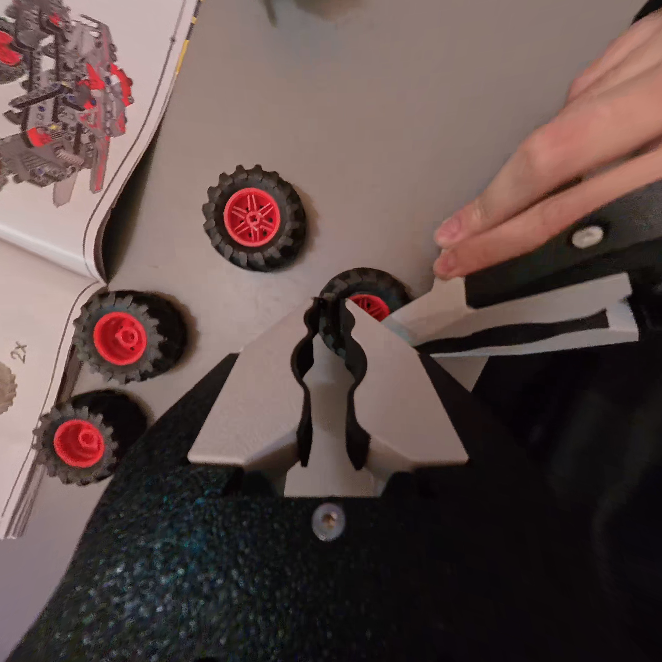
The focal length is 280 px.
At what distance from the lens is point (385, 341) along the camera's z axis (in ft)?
0.338

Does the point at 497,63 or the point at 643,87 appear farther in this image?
the point at 497,63

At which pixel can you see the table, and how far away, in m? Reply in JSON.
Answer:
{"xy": [358, 125], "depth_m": 0.167}

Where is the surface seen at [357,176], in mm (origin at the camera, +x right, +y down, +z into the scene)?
(16, -95, 170)

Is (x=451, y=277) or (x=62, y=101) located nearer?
(x=451, y=277)

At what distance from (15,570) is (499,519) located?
0.336 meters

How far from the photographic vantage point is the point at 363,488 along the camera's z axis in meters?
0.194

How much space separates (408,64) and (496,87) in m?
0.053

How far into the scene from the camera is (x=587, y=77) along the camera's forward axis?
99 millimetres

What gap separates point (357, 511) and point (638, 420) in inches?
9.42

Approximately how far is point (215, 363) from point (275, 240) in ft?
0.301

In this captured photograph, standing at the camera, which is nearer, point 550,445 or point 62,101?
point 62,101

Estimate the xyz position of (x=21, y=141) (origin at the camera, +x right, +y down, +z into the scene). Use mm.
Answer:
(-177, -108, 159)

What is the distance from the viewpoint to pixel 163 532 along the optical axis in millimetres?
50

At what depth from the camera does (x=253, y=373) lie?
0.088m

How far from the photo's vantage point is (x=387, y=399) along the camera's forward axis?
0.080 metres

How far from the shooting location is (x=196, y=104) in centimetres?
16.7

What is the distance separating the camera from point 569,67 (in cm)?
16.0
